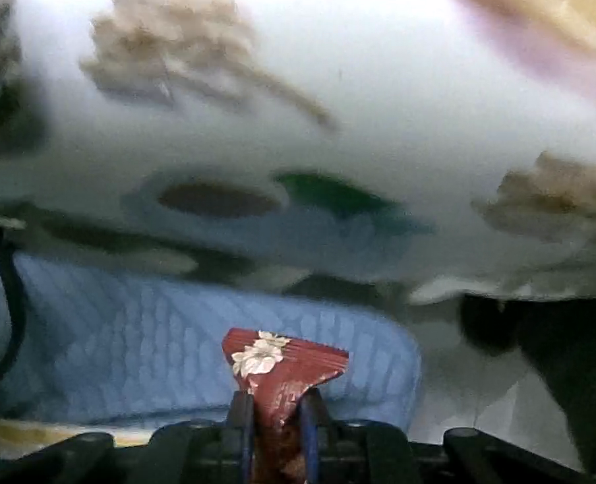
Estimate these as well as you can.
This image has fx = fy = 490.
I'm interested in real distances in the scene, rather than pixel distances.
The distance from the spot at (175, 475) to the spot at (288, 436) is 6.4cm.
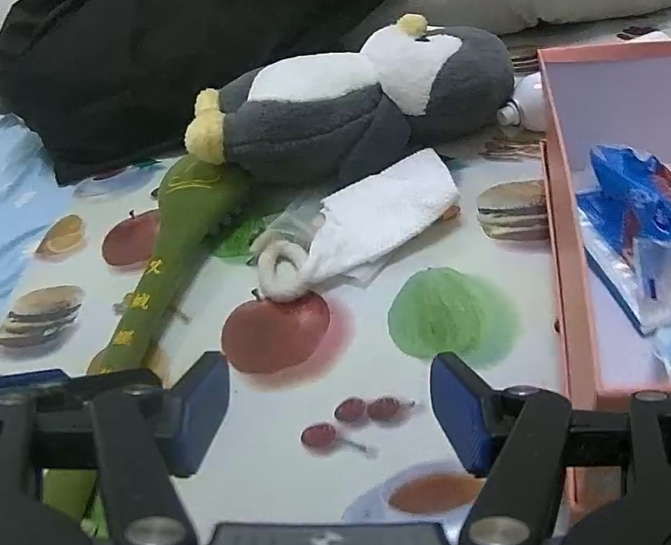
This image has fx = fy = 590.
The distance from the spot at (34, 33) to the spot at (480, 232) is 63.7cm.
